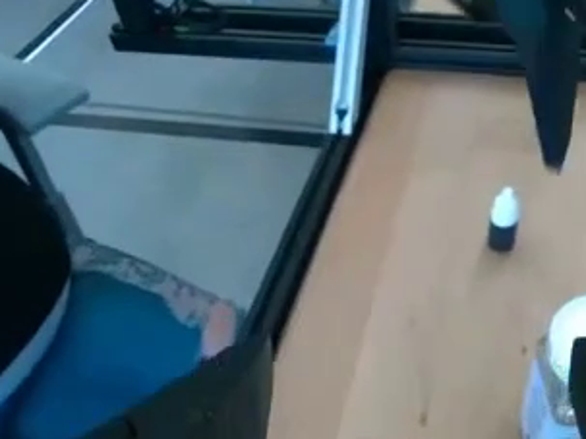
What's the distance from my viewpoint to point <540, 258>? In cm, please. 40.4 centimeters
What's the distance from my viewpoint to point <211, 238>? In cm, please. 167.2 centimeters
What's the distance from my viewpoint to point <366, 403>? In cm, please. 35.1 centimeters
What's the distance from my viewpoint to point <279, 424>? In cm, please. 35.1 centimeters
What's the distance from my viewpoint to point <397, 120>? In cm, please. 54.0 centimeters
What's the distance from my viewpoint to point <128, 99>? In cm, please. 223.6 centimeters
